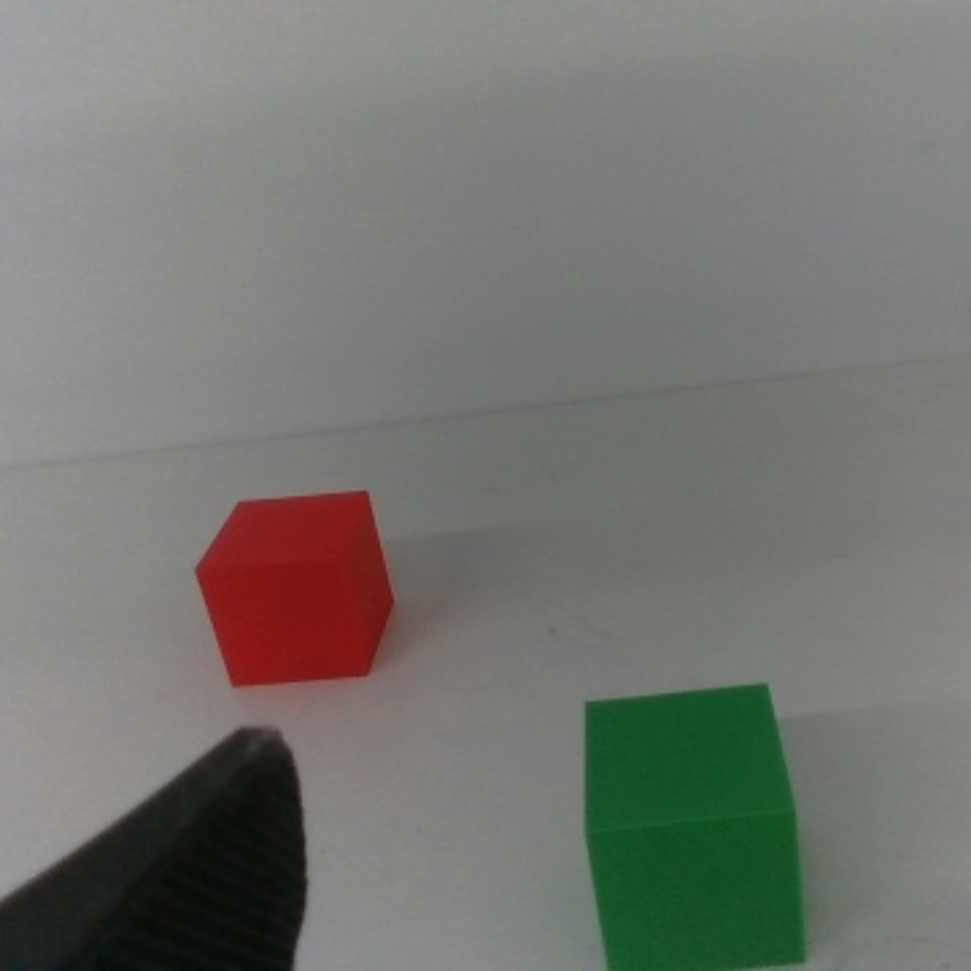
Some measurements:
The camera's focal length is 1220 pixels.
With 12 o'clock as straight ahead, which is closer to the direction of the red cube located at (292, 565) for a viewer at the camera looking where it looks: 3 o'clock or 9 o'clock?

9 o'clock

To put a marker next to the green cube located at (689, 791) on the side farthest from the red cube located at (292, 565), should it go on the left or right of the green cube located at (689, 791) in the photo?

right

To touch the green cube located at (689, 791), would the camera have to travel farther than the red cube located at (292, 565) is from it?

no

Counting pixel columns from the left edge, does the green cube located at (689, 791) come before the middle column?

no

